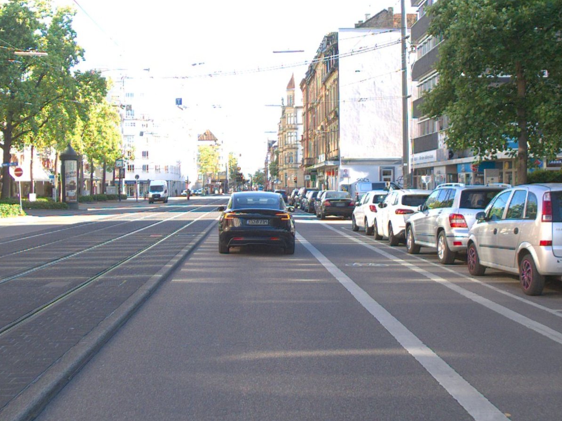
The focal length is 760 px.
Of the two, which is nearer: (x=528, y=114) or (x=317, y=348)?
(x=317, y=348)

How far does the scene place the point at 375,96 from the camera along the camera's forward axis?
71135 millimetres

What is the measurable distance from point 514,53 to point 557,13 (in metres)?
1.99

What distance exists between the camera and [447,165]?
51206 millimetres

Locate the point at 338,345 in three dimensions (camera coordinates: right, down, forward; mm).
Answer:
(594, 1327, 7879)

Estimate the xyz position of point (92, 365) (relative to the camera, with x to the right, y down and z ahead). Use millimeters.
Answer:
(-1659, 1303, 6697)

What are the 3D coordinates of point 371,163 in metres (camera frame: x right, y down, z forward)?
(8.51, -4.19, 71.29)

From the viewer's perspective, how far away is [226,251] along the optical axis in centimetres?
1775

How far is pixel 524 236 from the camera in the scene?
11.8 metres

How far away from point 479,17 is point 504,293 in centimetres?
1504

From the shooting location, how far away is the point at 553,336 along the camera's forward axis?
27.1 ft

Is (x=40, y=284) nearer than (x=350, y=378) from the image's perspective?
No

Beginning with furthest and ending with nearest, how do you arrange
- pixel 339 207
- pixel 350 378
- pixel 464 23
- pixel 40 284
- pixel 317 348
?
pixel 339 207 → pixel 464 23 → pixel 40 284 → pixel 317 348 → pixel 350 378

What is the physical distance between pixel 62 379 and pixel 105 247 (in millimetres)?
13446

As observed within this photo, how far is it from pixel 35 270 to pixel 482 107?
17376mm

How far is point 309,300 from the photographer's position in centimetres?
1082

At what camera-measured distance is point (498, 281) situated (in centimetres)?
1280

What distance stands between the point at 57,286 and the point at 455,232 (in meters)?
8.06

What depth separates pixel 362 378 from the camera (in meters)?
6.47

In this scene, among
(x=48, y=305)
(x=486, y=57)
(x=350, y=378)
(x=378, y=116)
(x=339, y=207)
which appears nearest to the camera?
(x=350, y=378)

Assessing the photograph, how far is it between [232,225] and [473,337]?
31.2ft

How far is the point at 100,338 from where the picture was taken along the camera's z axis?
779 cm

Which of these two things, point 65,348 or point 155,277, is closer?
point 65,348
